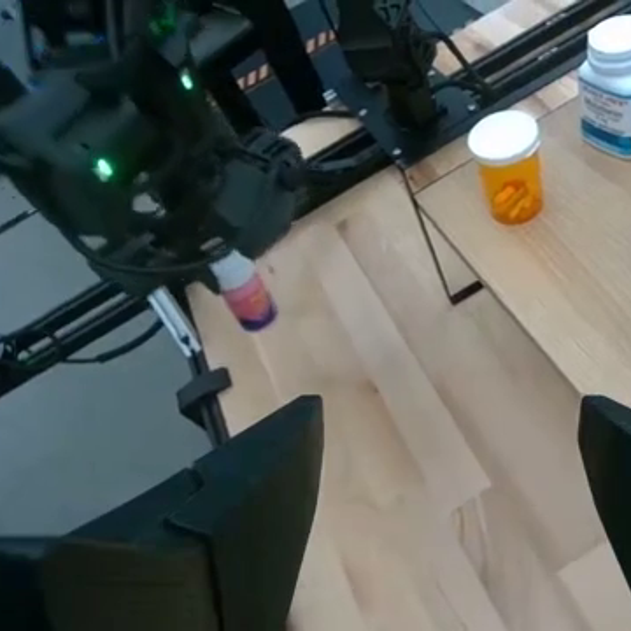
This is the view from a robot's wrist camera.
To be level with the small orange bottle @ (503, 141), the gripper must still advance 281 mm.
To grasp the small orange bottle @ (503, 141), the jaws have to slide right.
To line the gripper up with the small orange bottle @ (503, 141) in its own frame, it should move 53 mm to the right and 35 mm up.
